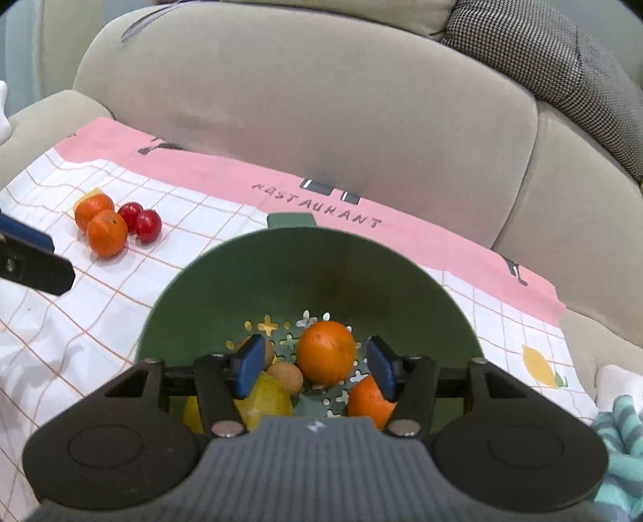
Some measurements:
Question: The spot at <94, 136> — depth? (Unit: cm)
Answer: It's 40.5 centimetres away.

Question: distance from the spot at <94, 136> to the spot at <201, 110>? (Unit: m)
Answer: That's roughly 0.226 metres.

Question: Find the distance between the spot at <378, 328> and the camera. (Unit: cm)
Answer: Around 23.4 centimetres.

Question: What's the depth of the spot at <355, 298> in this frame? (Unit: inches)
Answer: Its depth is about 9.1 inches.

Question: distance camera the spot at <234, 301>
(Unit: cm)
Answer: Depth: 20.2 centimetres.

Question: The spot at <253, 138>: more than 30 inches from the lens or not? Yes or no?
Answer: no

